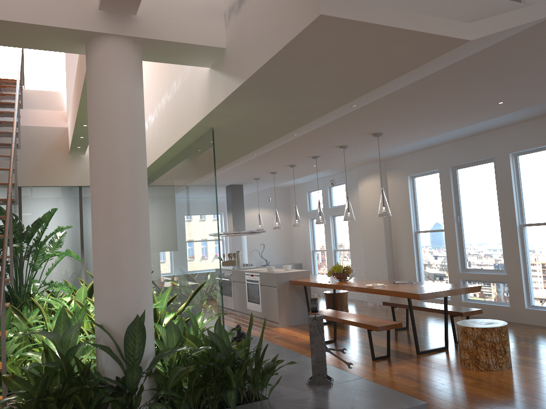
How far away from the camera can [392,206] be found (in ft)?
28.9

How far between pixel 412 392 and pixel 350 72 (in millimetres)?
2736

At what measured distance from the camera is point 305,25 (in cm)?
210

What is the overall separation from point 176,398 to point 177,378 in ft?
0.35

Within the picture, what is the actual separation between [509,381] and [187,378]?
2836mm

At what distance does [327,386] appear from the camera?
3067 millimetres

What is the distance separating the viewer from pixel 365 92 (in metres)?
3.12

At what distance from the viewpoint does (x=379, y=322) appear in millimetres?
5063

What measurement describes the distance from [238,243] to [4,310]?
9.53m

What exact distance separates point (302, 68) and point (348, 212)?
12.3 ft

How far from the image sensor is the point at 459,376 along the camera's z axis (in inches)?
169

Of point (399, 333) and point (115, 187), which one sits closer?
point (115, 187)

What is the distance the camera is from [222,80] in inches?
122

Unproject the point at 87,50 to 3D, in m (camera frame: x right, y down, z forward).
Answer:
(-1.09, -0.91, 2.79)

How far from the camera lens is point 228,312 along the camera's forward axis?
9198 mm

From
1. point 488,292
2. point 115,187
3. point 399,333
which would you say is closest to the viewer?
point 115,187

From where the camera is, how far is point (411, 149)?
791cm

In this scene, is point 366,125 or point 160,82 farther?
point 366,125

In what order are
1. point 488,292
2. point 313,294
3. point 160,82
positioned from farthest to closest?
1. point 313,294
2. point 488,292
3. point 160,82

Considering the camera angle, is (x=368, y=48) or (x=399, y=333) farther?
(x=399, y=333)

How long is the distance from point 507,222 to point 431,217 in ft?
5.14

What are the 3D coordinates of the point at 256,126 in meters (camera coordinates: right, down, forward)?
(-0.14, -0.63, 3.83)

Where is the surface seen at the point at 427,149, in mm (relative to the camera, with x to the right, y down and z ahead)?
(2603, -928, 7947)
